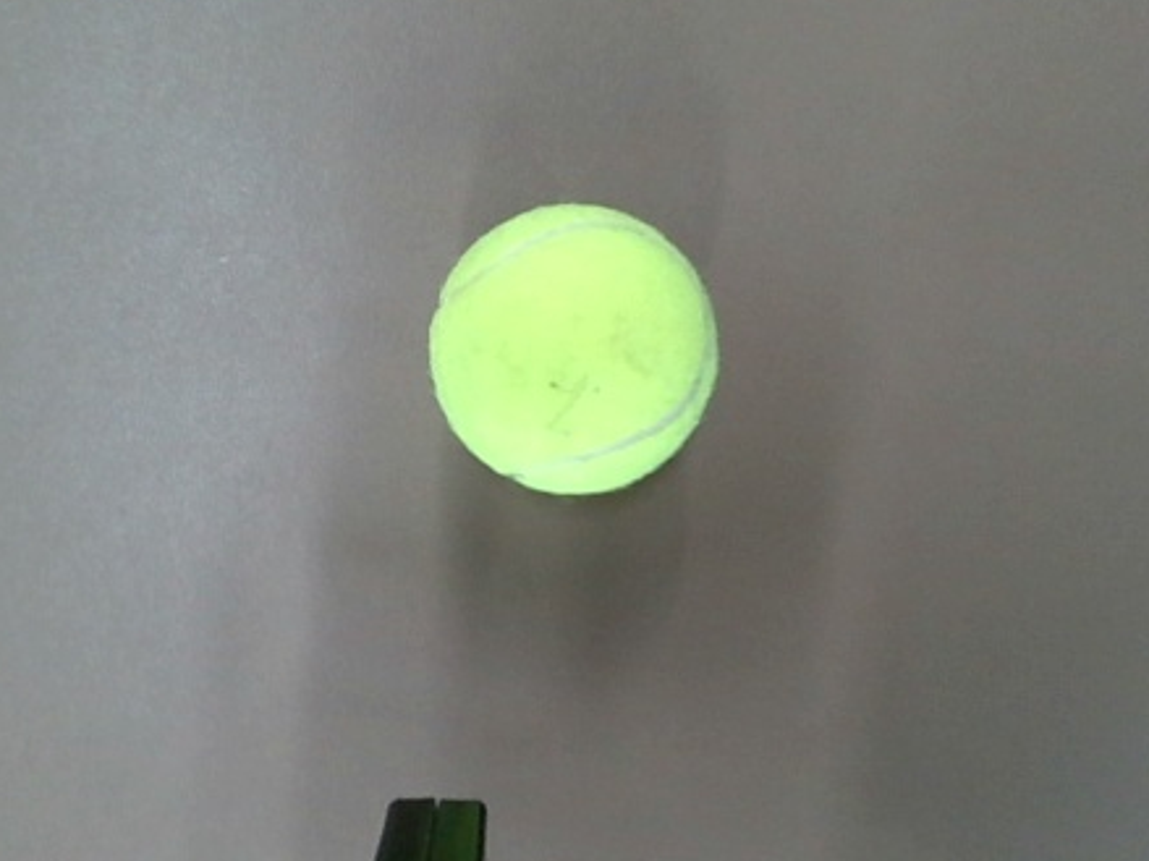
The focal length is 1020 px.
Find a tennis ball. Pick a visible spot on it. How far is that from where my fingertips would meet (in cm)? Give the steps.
Where the fingertips would meet: pixel (433, 858), depth ≈ 16.4 cm
Tennis ball: pixel (574, 325), depth ≈ 21.0 cm
Forward = object depth − fingertip depth = 21.0 − 16.4 = 4.6 cm
Right of the fingertips ≈ 2.6 cm
Down from the fingertips ≈ -9.3 cm
Total distance = √(forward² + right² + down²) = √(4.6² + 2.6² + (-9.3)²) = 10.7 cm
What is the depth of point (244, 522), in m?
0.26
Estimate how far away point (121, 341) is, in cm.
25.1
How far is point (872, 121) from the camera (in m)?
0.27
